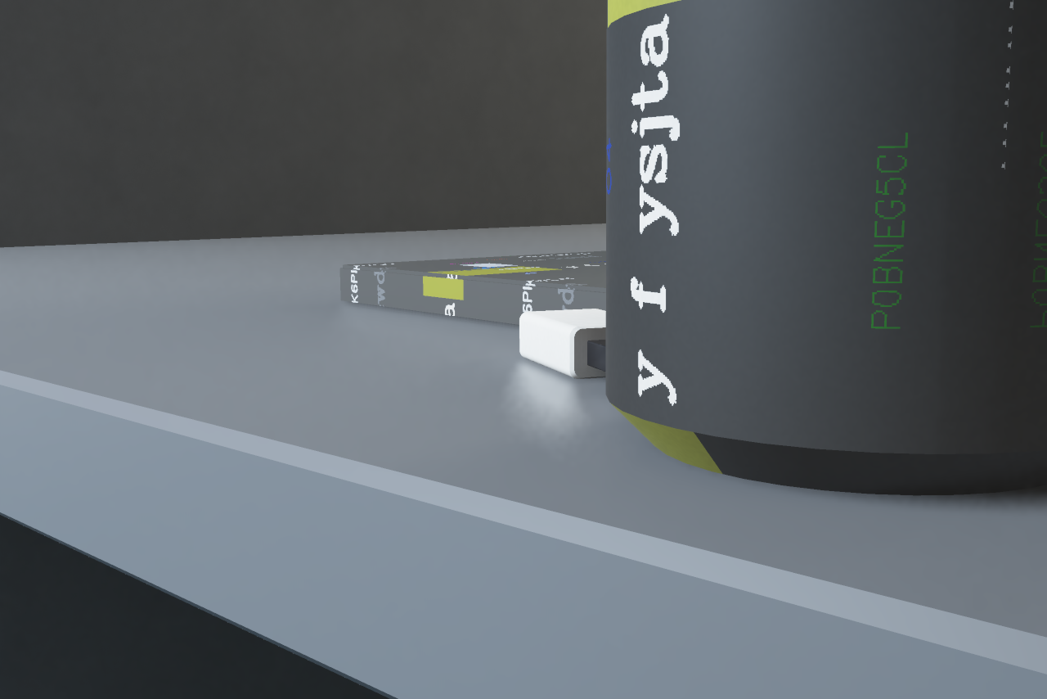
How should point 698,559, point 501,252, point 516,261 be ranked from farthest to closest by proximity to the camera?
1. point 501,252
2. point 516,261
3. point 698,559

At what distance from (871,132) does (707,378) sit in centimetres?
3.1

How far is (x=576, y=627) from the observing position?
11.4 cm

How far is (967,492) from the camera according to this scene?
0.401 ft

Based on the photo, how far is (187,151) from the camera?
31.96 inches

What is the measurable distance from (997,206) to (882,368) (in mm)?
20

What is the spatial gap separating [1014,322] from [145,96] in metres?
0.76

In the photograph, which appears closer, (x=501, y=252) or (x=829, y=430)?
(x=829, y=430)

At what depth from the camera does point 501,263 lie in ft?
1.13

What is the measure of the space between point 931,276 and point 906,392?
0.01 metres

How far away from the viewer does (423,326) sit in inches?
10.99

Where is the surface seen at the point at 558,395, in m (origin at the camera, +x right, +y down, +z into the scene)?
(0.006, 0.008, 0.184)

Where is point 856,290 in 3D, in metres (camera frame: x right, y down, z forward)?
(0.034, -0.006, 0.115)

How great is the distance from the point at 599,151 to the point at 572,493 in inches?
41.11

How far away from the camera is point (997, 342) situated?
0.11 meters

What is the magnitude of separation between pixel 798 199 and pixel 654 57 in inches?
0.97

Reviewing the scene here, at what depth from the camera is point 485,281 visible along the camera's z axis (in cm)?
28.6

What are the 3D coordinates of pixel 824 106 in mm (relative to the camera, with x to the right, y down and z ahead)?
(30, -24, 113)

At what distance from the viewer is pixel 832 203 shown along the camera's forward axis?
114mm

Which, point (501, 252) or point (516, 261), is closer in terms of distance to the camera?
point (516, 261)

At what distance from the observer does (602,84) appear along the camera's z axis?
113.6cm

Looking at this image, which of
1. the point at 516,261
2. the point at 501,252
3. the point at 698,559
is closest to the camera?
the point at 698,559
